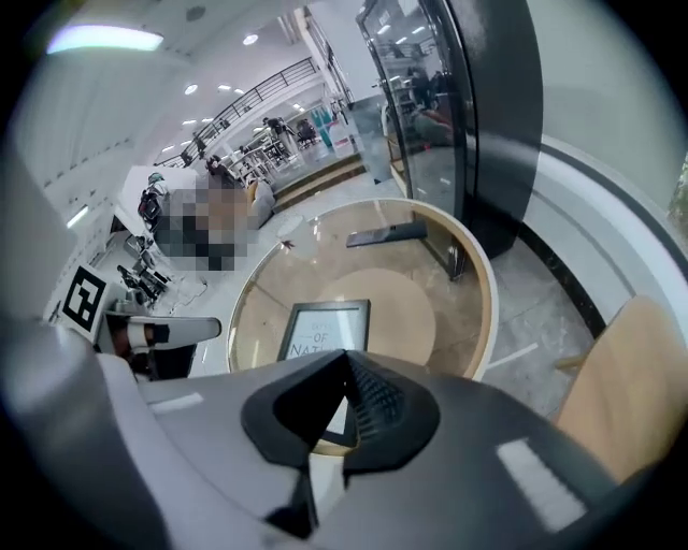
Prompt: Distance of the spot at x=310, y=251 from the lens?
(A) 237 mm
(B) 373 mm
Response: B

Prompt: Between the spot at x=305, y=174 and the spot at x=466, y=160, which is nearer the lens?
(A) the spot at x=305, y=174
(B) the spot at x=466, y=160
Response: B

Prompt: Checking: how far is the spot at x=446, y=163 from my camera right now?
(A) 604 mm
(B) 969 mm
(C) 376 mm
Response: C

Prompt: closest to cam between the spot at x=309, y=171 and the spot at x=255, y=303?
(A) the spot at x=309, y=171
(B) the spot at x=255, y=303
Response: B

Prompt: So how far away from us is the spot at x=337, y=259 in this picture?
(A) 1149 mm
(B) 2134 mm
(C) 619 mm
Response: C

